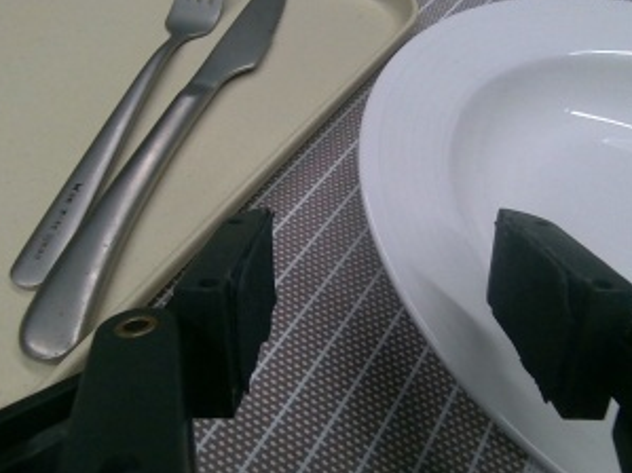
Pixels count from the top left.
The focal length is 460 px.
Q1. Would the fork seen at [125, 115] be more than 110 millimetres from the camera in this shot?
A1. yes

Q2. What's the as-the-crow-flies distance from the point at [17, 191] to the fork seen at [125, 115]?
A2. 4.7 centimetres

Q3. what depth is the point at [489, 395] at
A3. 9.7 centimetres

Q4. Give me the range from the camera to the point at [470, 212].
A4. 15.1 centimetres

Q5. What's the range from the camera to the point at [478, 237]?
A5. 15.1 centimetres

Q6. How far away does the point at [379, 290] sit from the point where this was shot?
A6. 14.9 centimetres

